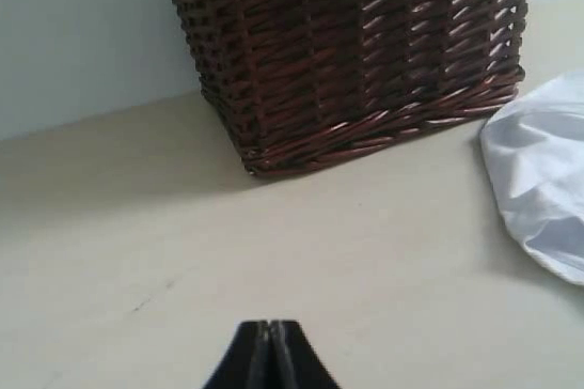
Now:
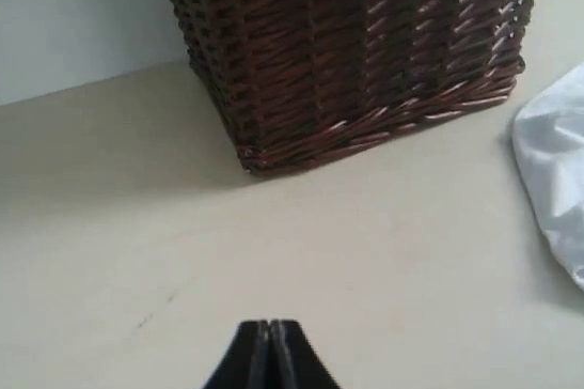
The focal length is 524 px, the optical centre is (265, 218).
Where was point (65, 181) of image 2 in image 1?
[76, 191]
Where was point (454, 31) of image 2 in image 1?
[449, 34]
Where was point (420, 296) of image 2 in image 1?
[423, 278]
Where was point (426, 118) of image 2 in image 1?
[428, 123]
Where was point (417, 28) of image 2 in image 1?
[413, 29]
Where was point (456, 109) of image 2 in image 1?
[458, 115]
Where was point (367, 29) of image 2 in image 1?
[363, 27]
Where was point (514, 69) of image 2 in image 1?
[514, 78]
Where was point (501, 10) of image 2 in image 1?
[495, 15]
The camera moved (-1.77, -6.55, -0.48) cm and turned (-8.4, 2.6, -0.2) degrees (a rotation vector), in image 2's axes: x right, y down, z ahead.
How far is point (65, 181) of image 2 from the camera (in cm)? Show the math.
In image 1: (76, 191)
Lens distortion: small
Corrected for the turn = (76, 191) rotated by (8.4, -2.6, 0.2) degrees = (45, 111)
Shift in y = 111 - 181 = -70 px
Pixels from centre = 111 - 218 = -107 px
Depth = (focal length · move down - pixels from centre · move ahead) / shift = (524 · (-6.55) - (-107) · (-0.48)) / (-70) = (-3432.2 - 51.36) / (-70) = -3483.56 / (-70) = 49.8 cm
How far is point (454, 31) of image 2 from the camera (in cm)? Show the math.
In image 1: (449, 34)
Lens distortion: small
Corrected for the turn = (449, 34) rotated by (8.4, -2.6, 0.2) degrees = (434, -53)
Shift in y = -53 - 31 = -84 px
Pixels from centre = -53 - 218 = -271 px
Depth = (focal length · move down - pixels from centre · move ahead) / shift = (524 · (-6.55) - (-271) · (-0.48)) / (-84) = (-3432.2 - 130.08) / (-84) = -3562.28 / (-84) = 42.4 cm
